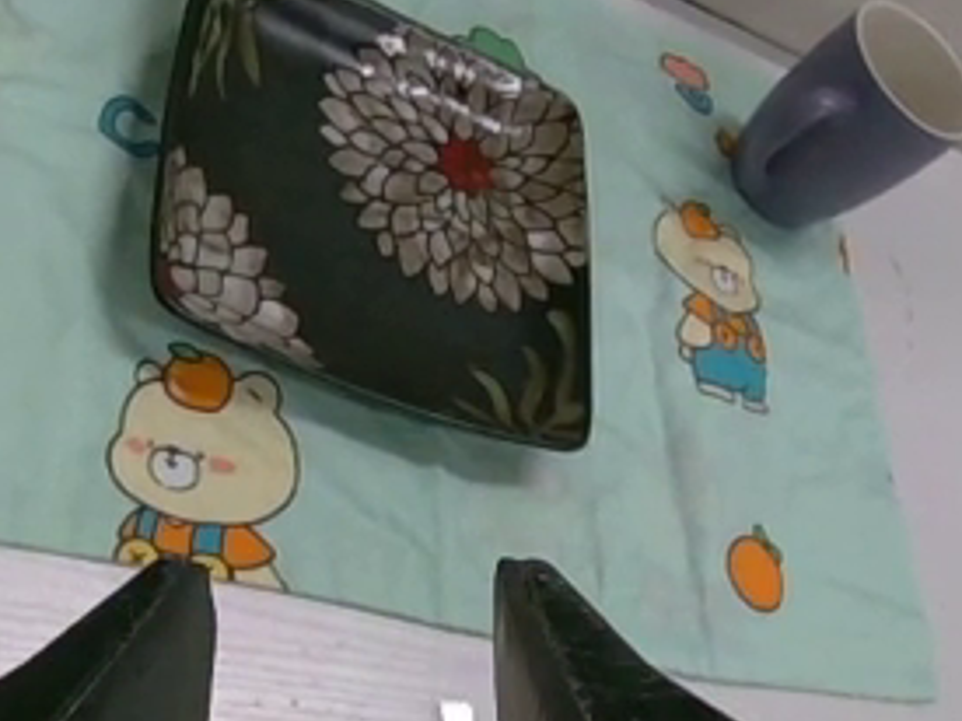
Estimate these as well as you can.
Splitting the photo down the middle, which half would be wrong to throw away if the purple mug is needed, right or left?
Right

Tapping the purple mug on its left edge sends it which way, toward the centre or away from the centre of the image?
Away from the centre

